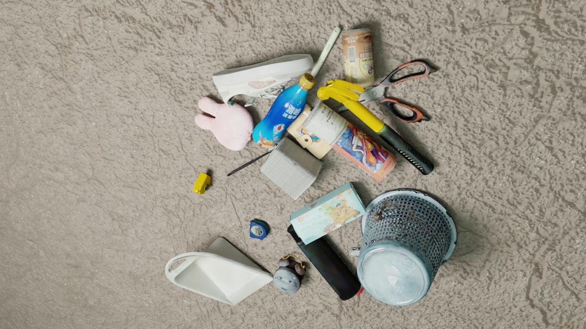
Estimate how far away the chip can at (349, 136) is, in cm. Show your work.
Opposite edges: (310, 113), (390, 170)
Actual size across the line of sight ≈ 21.9 cm
Size in the image = √((390 - 310)² + (170 - 113)²) = 98 px
Focal length ≈ 420 px
Depth = focal length · actual size / size in the image = 420 · 21.9 / 98 = 93.9 cm
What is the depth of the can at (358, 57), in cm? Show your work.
Opposite edges: (360, 28), (365, 87)
Actual size across the line of sight ≈ 12.1 cm
Size in the image = √((365 - 360)² + (87 - 28)²) = 59 px
Depth = focal length · actual size / size in the image = 420 · 12.1 / 59 = 86.1 cm
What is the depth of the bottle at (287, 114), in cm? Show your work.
Opposite edges: (311, 74), (258, 145)
Actual size across the line of sight ≈ 19.9 cm
Size in the image = √((311 - 258)² + (145 - 74)²) = 89 px
Depth = focal length · actual size / size in the image = 420 · 19.9 / 89 = 93.9 cm
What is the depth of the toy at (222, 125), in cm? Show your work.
Opposite edges: (199, 100), (250, 140)
Actual size across the line of sight ≈ 16.1 cm
Size in the image = √((250 - 199)² + (140 - 100)²) = 65 px
Depth = focal length · actual size / size in the image = 420 · 16.1 / 65 = 104.0 cm
